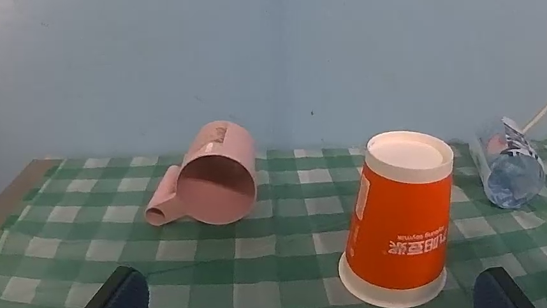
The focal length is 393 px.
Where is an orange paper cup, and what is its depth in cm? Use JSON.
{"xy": [401, 222], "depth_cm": 24.7}
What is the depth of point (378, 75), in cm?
47.7
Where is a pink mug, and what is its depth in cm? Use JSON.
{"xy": [216, 175], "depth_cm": 36.6}
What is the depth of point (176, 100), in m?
0.466
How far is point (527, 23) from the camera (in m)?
0.458
